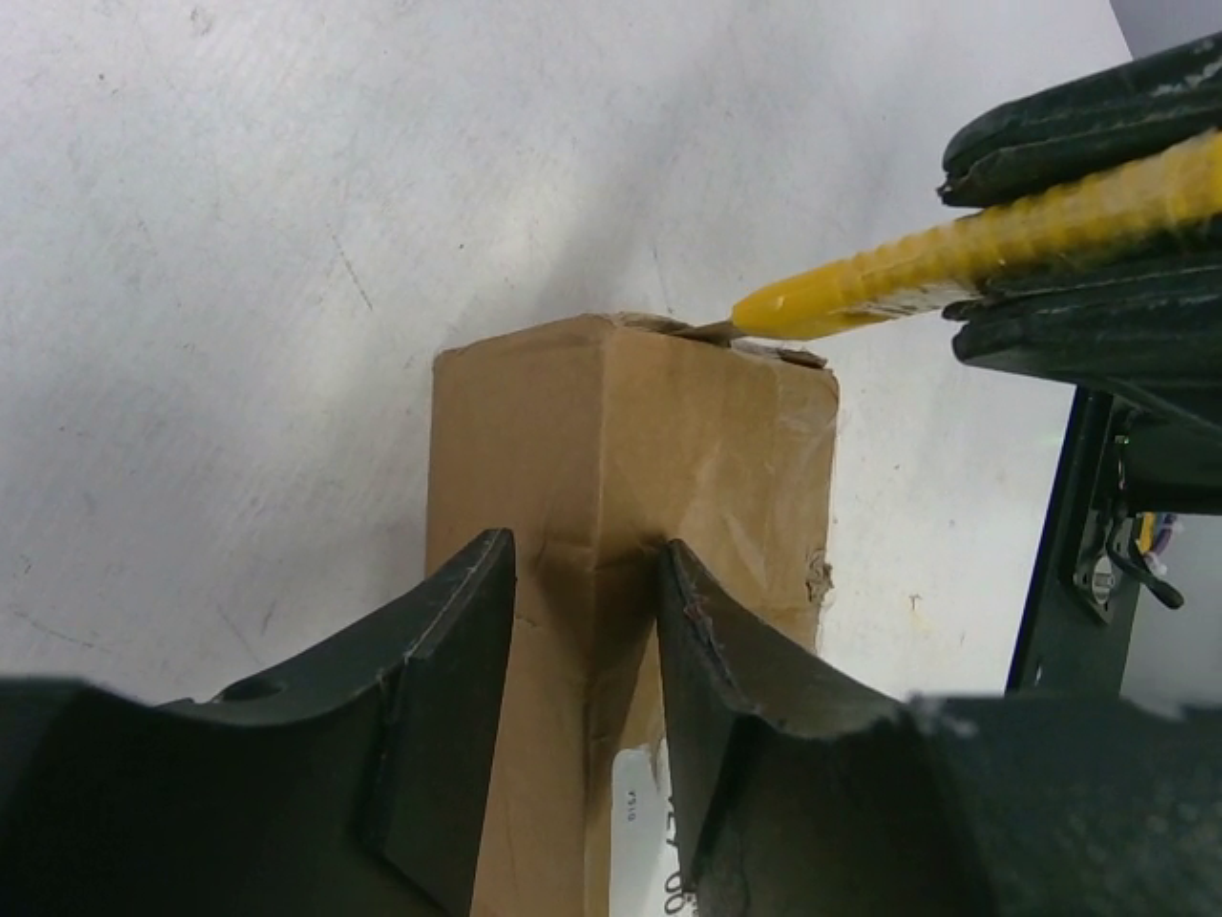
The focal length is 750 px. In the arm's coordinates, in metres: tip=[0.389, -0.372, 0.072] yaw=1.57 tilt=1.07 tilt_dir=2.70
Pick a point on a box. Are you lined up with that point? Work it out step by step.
Box: pixel (608, 438)
Where the gripper would land if it went straight down: (581, 553)
Gap right in the picture ≈ -0.007 m, ignoring height (the point only appears right of the landing spot because of the viewpoint)
Gap up in the picture ≈ 0.021 m
Picture right, in the arm's axes = (cos(yaw), sin(yaw)) = (cos(1.57), sin(1.57)) = (0.001, 1.000)
Picture up, in the arm's axes = (-sin(yaw), cos(yaw)) = (-1.000, 0.001)
Move = gap right × picture right + gap up × picture up = -0.007 × (0.001, 1.000) + 0.021 × (-1.000, 0.001) = (-0.021, -0.007) m
New position = tip + move = (0.389, -0.372) + (-0.021, -0.007) = (0.368, -0.379) m
Length of the move = √((-0.021)² + (-0.007)²) = 0.022 m
Lined up (within 0.02 m)? 0.022 ≥ 0.02, so no
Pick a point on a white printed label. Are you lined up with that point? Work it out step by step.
White printed label: pixel (646, 889)
Where the gripper would land if it went straight down: (581, 553)
Gap right in the picture ≈ 0.009 m
Gap up in the picture ≈ -0.066 m
Picture right, in the arm's axes = (cos(yaw), sin(yaw)) = (cos(1.57), sin(1.57)) = (0.001, 1.000)
Picture up, in the arm's axes = (-sin(yaw), cos(yaw)) = (-1.000, 0.001)
Move = gap right × picture right + gap up × picture up = 0.009 × (0.001, 1.000) + (-0.066) × (-1.000, 0.001) = (0.066, 0.009) m
New position = tip + move = (0.389, -0.372) + (0.066, 0.009) = (0.455, -0.363) m
Length of the move = √(0.066² + 0.009²) = 0.067 m
Lined up (within 0.02 m)? 0.067 ≥ 0.02, so no
